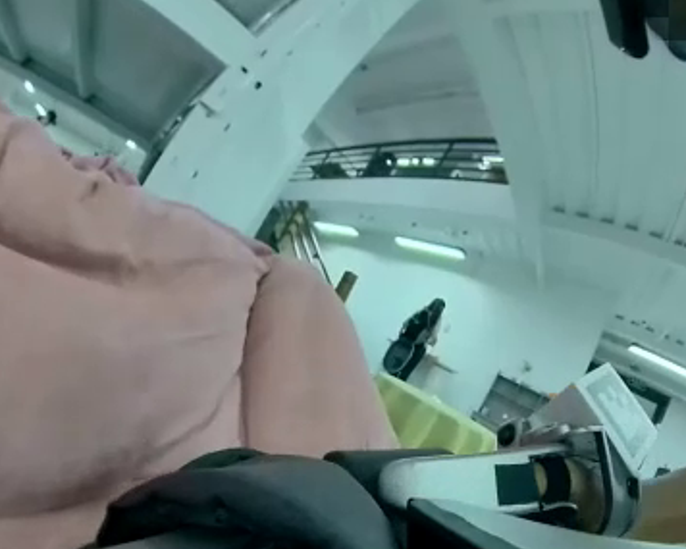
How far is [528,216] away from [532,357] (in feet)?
5.711

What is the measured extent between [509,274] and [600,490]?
425.6cm

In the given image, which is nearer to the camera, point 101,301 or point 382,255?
point 101,301

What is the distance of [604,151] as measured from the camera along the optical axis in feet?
5.707

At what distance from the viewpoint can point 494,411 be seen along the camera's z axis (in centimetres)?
300.2

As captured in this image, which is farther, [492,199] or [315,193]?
[315,193]

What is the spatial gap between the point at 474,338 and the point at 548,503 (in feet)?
12.983

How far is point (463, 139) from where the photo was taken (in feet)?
13.066

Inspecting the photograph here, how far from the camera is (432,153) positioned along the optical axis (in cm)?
451.0

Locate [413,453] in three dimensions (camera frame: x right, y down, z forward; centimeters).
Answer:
(3.1, 7.8, 10.9)

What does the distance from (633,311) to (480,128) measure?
11.264ft

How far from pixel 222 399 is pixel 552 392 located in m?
3.807

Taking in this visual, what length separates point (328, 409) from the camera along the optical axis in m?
0.282

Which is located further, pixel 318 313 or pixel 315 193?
pixel 315 193

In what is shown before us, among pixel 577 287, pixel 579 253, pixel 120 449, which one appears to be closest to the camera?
pixel 120 449

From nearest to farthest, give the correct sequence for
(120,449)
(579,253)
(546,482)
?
(546,482), (120,449), (579,253)

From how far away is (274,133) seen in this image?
79.4 centimetres

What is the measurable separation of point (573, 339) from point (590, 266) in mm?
921

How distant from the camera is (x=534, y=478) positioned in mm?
89

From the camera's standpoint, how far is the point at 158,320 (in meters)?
0.166

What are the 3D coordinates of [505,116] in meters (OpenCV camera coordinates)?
(1.088, -1.169, 1.859)

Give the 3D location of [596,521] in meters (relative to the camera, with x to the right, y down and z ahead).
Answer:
(0.124, 0.111, 0.076)

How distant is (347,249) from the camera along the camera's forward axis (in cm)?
567.0
